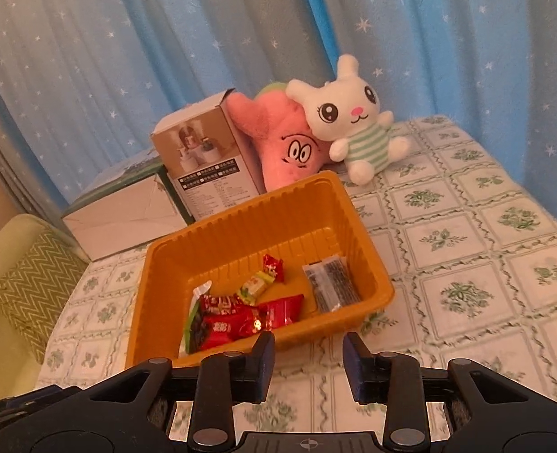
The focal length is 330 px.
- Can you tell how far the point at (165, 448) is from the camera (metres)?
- ~0.049 metres
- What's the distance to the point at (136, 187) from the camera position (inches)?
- ~21.7 inches
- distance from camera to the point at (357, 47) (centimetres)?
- ~57.8 centimetres
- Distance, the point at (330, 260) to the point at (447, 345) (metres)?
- ~0.157 metres
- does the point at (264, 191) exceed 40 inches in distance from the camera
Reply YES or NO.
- NO
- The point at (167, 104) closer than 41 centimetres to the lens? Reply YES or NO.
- NO
